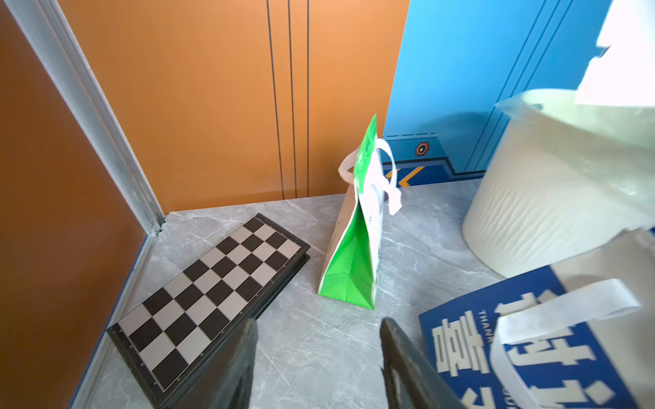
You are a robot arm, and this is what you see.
Quick one: fingertip distance to the chessboard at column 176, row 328? (in cm) Number only.

37.1

